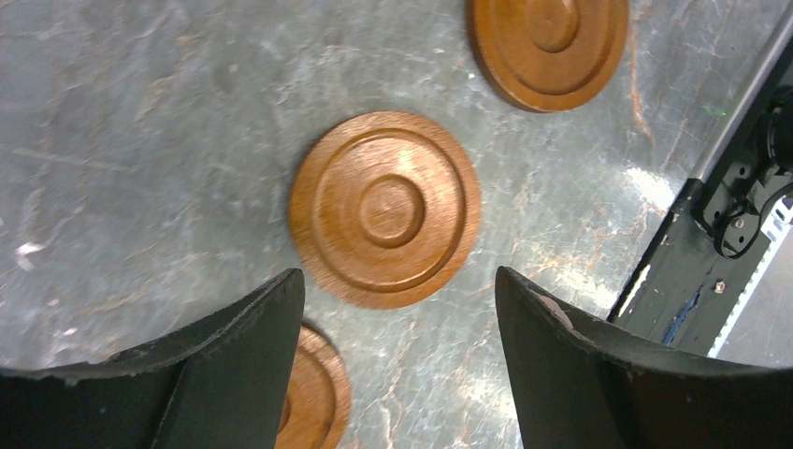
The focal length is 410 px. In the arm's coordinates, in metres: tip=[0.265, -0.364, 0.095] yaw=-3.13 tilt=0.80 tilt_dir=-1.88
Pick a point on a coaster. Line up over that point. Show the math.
Coaster: pixel (383, 205)
Spot straight below the gripper: (356, 242)
Error right in the image ≈ 0.016 m
Error up in the image ≈ 0.019 m
Image right, in the arm's axes = (cos(yaw), sin(yaw)) = (cos(-3.13), sin(-3.13)) = (-1.000, -0.012)
Image up, in the arm's axes = (-sin(yaw), cos(yaw)) = (0.012, -1.000)
Move = error right × image right + error up × image up = 0.016 × (-1.000, -0.012) + 0.019 × (0.012, -1.000) = (-0.016, -0.019) m
Goal = tip + move = (0.265, -0.364) + (-0.016, -0.019) = (0.249, -0.383) m
Distance to move = √((-0.016)² + (-0.019)²) = 0.025 m
Already lined up (within 0.02 m)? 0.025 ≥ 0.02, so no
